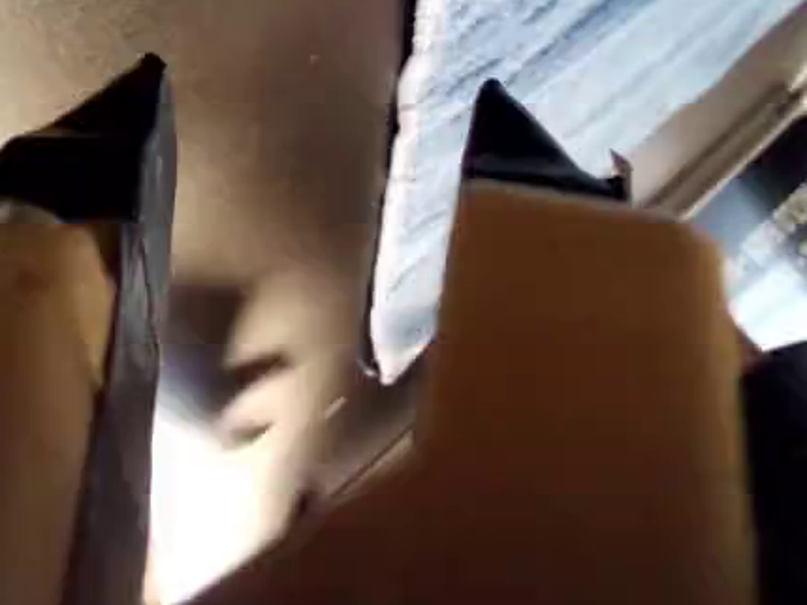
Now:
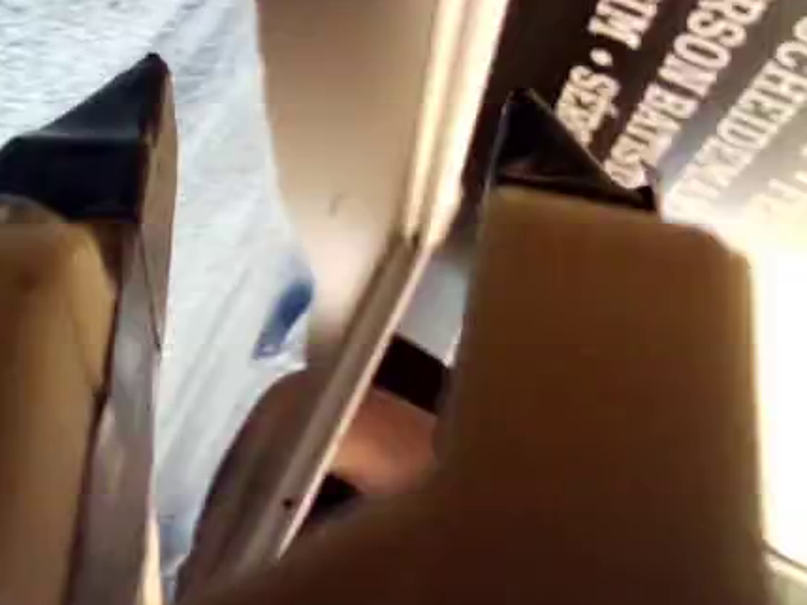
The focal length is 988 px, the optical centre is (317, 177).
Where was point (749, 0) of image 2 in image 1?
out of view
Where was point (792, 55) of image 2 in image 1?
out of view
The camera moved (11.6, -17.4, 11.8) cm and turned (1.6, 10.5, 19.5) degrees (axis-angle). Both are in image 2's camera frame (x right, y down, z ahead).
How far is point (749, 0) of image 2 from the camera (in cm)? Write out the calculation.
Match in image 1: out of view, so can't triangulate
Estimated depth ≈ 45.8 cm
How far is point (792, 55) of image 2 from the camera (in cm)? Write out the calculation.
Match in image 1: out of view, so can't triangulate
Estimated depth ≈ 47.8 cm
